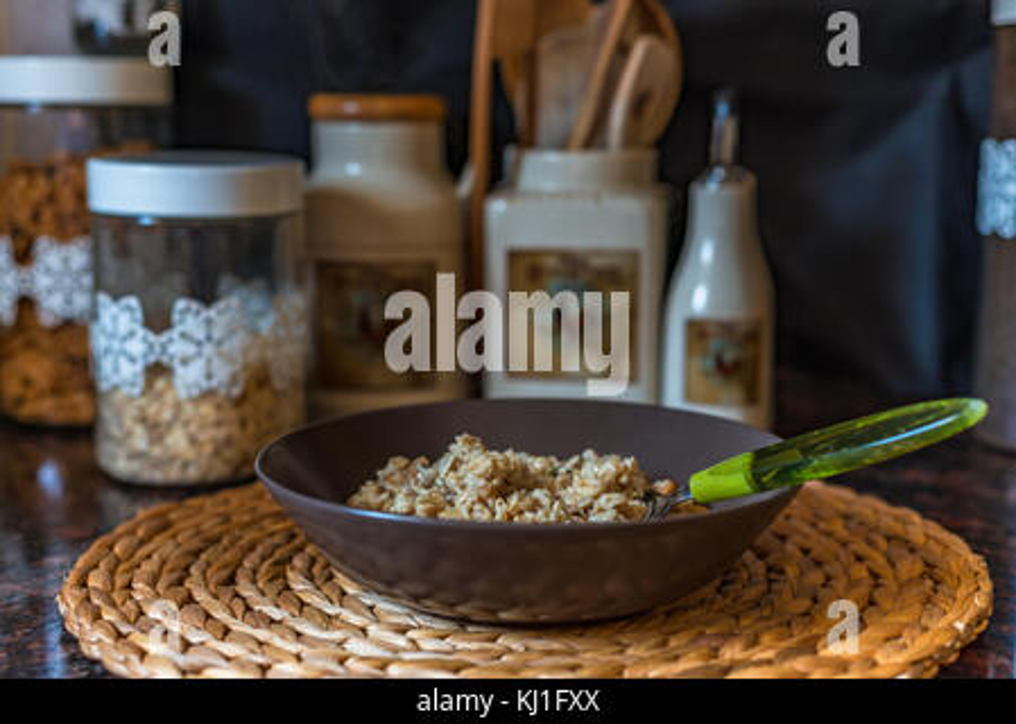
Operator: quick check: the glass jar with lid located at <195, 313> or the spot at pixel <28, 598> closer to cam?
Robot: The spot at pixel <28, 598>
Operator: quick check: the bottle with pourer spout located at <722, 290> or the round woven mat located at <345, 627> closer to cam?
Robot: The round woven mat
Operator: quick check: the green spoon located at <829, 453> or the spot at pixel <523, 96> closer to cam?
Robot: The green spoon located at <829, 453>
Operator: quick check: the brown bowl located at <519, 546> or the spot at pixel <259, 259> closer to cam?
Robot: The brown bowl located at <519, 546>
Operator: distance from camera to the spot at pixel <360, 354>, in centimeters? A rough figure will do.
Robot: 106 centimeters
